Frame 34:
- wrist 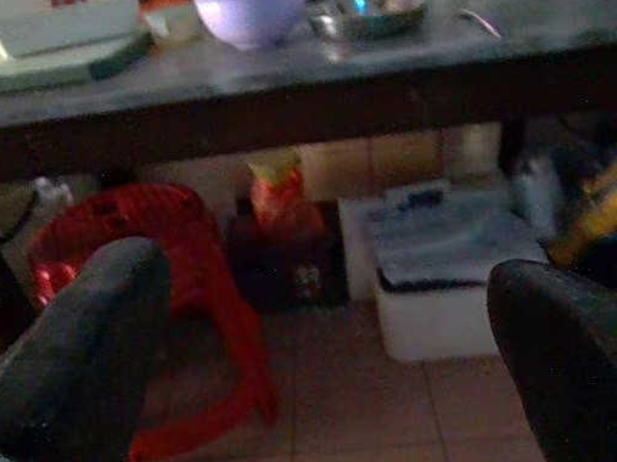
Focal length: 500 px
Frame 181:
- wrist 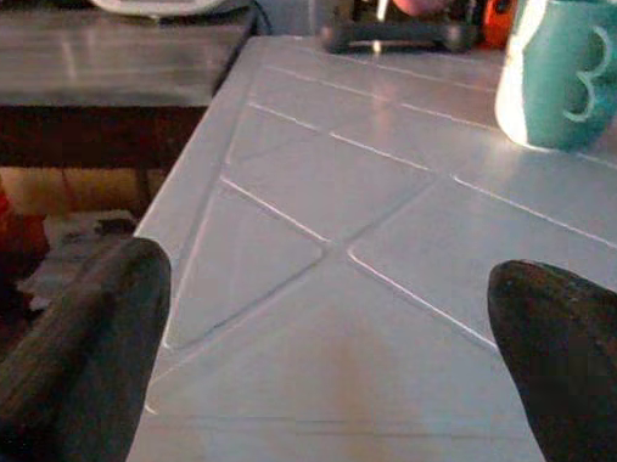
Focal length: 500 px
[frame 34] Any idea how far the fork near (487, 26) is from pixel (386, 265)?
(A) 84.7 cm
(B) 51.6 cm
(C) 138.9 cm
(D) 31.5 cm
(B)

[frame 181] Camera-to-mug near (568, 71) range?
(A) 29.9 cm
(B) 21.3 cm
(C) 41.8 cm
(A)

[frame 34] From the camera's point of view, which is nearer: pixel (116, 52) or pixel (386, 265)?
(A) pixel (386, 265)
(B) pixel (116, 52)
(B)

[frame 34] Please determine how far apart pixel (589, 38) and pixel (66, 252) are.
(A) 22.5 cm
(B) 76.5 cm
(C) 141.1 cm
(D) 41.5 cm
(B)

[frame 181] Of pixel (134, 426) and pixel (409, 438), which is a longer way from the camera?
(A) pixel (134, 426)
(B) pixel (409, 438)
(B)

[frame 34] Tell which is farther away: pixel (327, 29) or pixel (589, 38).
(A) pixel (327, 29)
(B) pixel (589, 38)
(A)

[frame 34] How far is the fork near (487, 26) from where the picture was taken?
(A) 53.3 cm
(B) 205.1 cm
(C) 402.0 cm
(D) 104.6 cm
(A)

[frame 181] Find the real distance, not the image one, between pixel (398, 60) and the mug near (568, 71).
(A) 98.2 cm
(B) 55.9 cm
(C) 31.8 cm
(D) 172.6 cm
(C)

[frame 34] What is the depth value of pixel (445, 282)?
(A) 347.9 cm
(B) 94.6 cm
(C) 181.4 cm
(B)

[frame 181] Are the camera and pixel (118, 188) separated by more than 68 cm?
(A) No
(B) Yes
(B)

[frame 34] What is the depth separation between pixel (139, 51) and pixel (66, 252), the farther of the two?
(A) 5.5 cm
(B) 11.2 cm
(B)

